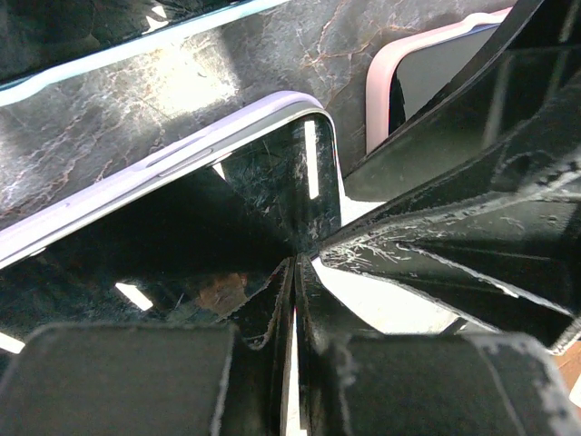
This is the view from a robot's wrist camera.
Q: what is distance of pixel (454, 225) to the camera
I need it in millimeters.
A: 99
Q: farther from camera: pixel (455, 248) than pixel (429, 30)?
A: nope
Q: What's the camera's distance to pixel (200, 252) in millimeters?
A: 131
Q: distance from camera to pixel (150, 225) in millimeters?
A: 116
